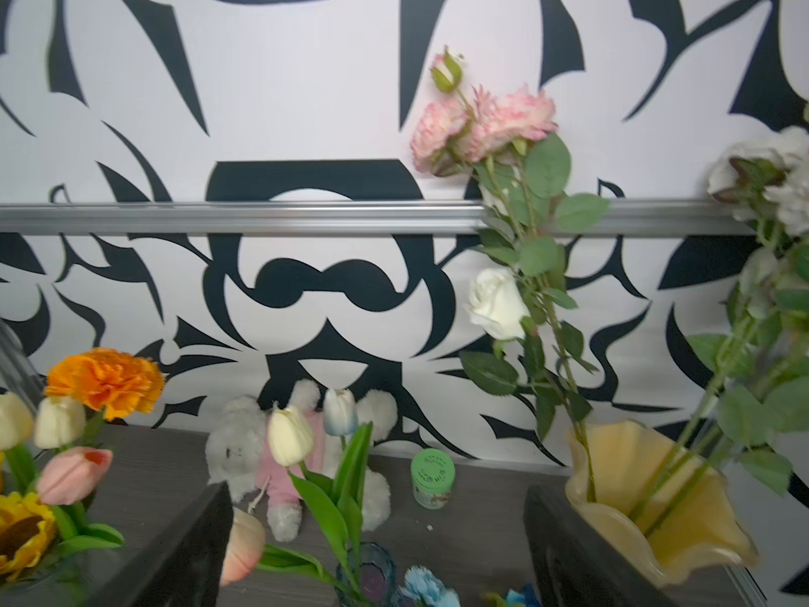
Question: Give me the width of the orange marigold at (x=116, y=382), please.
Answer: 4.9 centimeters

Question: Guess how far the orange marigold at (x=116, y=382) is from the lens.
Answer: 28.1 centimeters

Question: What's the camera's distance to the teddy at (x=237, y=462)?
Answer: 50.4 centimeters

